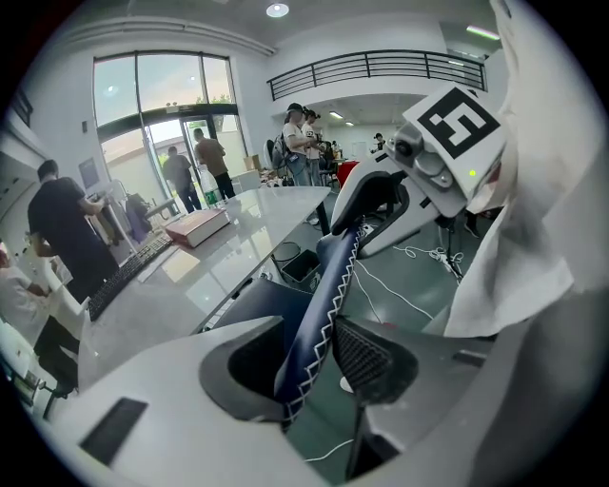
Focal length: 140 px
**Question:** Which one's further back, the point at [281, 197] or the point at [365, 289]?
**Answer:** the point at [365, 289]

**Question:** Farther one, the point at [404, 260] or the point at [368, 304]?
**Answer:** the point at [404, 260]

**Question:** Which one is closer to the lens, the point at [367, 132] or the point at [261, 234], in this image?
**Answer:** the point at [261, 234]

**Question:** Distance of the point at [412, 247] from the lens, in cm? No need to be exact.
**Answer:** about 134 cm

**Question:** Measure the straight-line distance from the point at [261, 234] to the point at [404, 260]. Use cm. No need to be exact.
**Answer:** about 136 cm

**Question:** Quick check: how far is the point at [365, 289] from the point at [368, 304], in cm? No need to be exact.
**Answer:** about 14 cm

